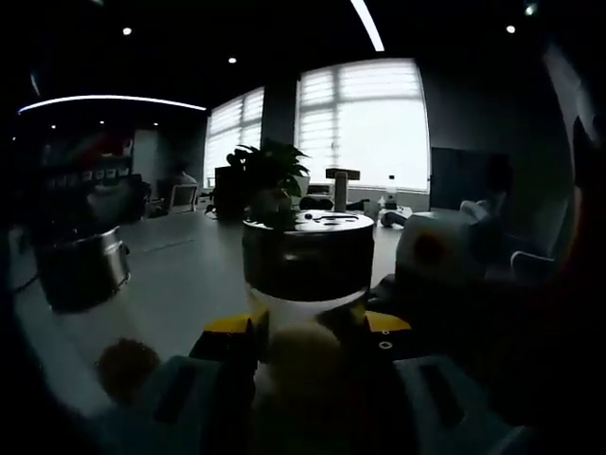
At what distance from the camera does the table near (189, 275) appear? 27.3 centimeters
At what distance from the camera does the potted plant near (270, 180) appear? 86.5 centimeters
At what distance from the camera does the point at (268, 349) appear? 7.8 centimeters
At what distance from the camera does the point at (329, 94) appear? 228.5 centimeters
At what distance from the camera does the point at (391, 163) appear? 211.2 centimeters
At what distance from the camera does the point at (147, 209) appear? 194.9 centimeters
